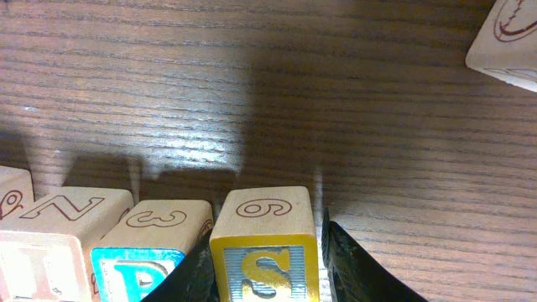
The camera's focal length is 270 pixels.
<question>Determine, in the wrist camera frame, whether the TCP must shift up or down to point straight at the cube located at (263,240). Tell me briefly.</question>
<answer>Up.</answer>
